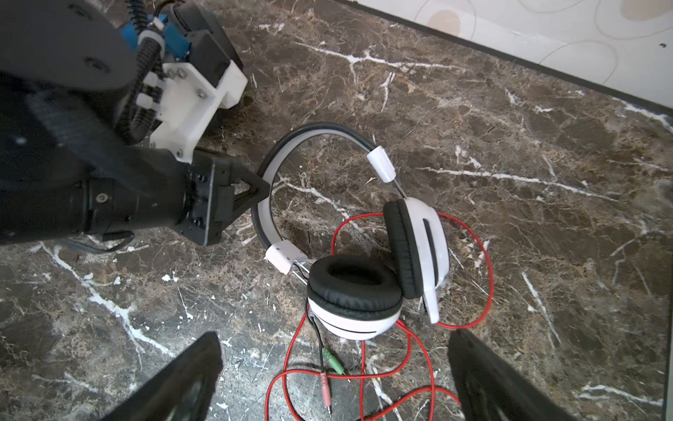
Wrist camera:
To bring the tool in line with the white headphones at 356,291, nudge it right.
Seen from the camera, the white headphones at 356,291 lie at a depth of 197 mm.
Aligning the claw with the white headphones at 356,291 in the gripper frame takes 19 mm right and 60 mm down.
